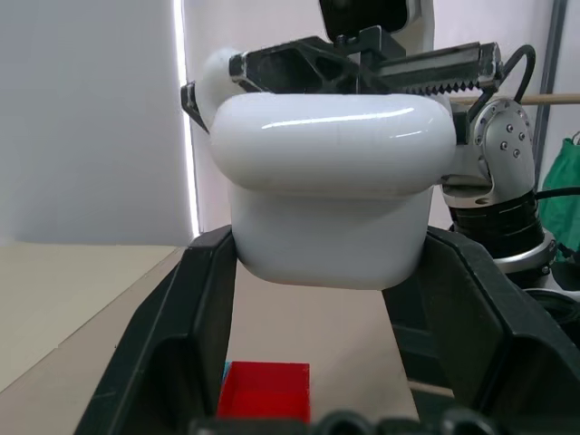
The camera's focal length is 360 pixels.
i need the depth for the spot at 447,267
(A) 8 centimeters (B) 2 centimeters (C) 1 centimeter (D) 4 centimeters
A
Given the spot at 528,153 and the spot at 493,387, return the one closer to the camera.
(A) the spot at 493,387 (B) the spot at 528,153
A
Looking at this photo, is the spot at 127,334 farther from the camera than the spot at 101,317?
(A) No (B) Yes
A
